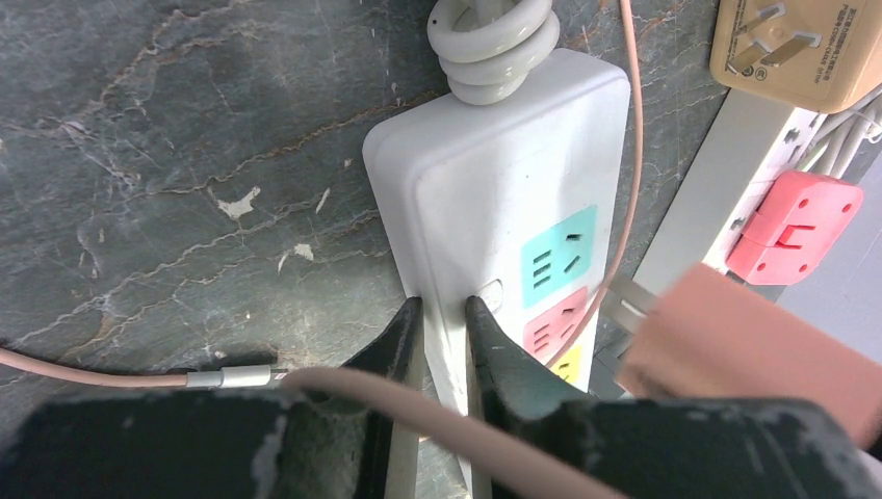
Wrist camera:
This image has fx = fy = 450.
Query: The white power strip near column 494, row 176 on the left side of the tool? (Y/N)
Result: N.
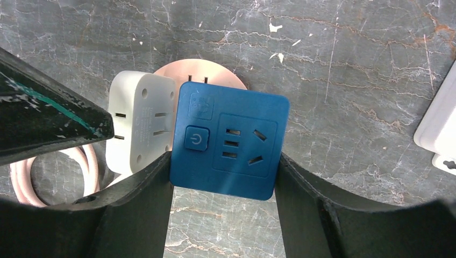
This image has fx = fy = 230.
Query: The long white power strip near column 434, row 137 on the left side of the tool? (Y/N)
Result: N.
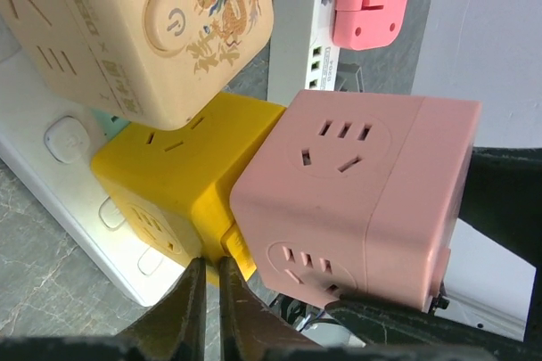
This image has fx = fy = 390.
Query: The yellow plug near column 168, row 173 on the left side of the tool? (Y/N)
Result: Y.
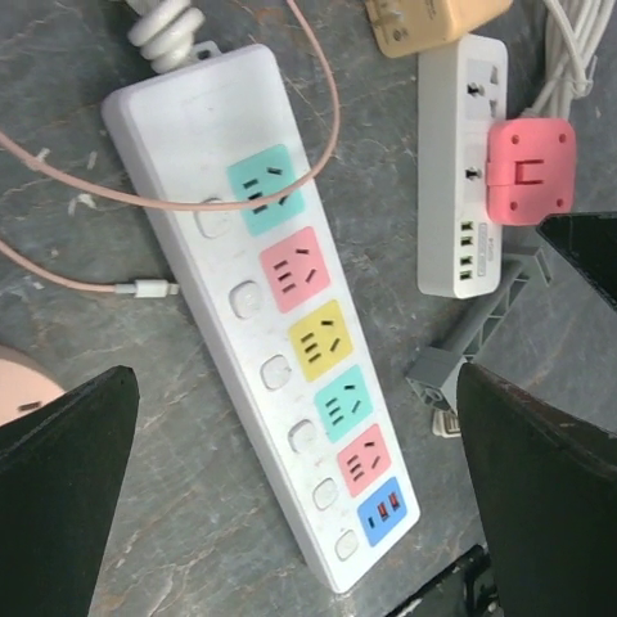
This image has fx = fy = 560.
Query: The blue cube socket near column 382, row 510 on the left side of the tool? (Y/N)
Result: N.
